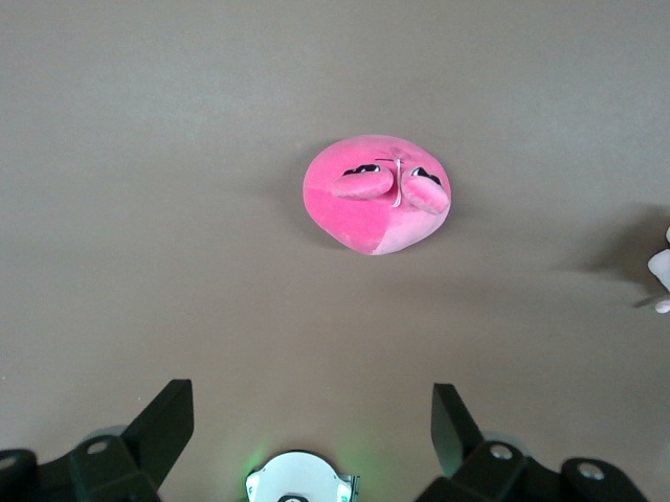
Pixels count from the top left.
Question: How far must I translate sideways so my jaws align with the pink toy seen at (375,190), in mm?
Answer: 46 mm to the right

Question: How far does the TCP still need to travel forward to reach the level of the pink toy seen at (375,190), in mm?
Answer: 243 mm

